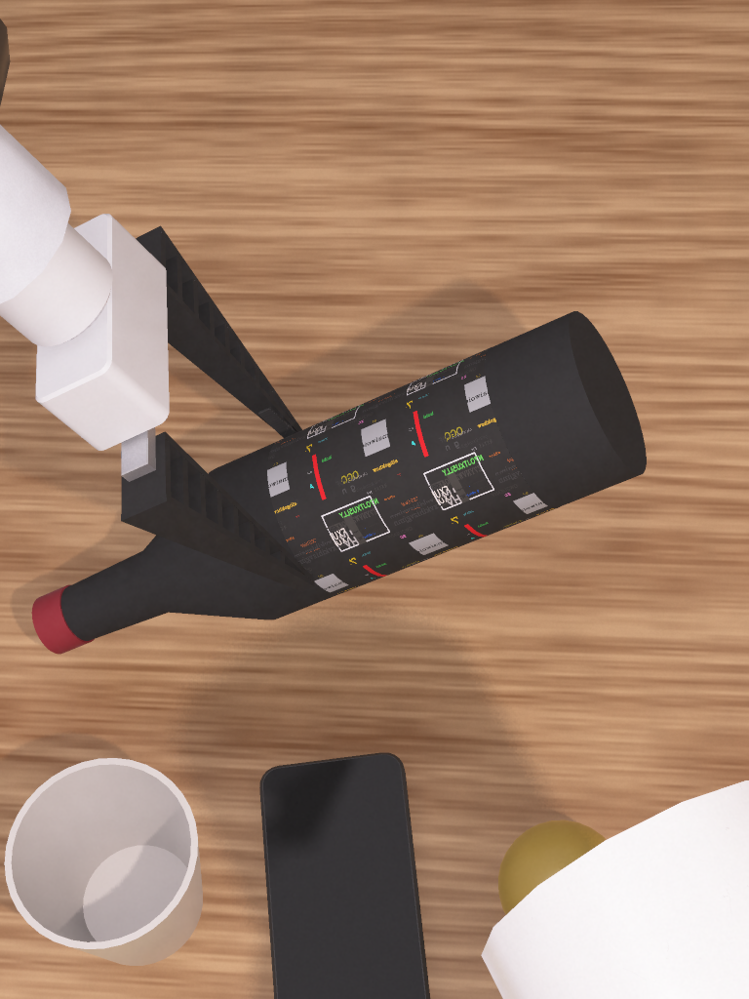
**Question:** The cup at column 107, row 861: more than 50 cm from the lens or not?
A. No
B. Yes
**Answer:** B

**Question:** What's the length of the vector from the cup at column 107, row 861 to the bottle at column 390, row 484?
A. 15 cm
B. 9 cm
C. 24 cm
**Answer:** C

**Question:** Of point column 719, row 852 and point column 388, row 836, is the latter farther from the camera?
A. No
B. Yes
**Answer:** B

**Question:** Report the depth value at the bottle at column 390, row 484.
A. 54 cm
B. 77 cm
**Answer:** B

**Question:** how far is it point column 279, row 412 to point column 403, row 489
A. 16 cm
B. 57 cm
C. 30 cm
D. 9 cm
**Answer:** D

